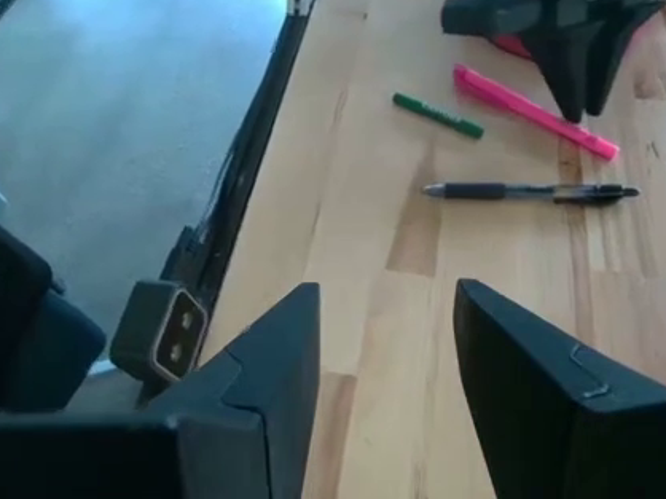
If the short green pencil located at <462, 125> stays put, which way does the black pen located at <593, 195> go to reach it, right or left?
Left
The pink marker located at <474, 83> remains still. In the picture, must the black pen located at <593, 195> travel down or up to get to it?
Up
If you had to move the pink marker located at <474, 83> by hand to line it up with the gripper, which sideways direction in the image would you move it?
Left
Is 20 cm of forward travel too little to carry the fingertips to the point where they line up with the pink marker located at <474, 83>? True or false?
True
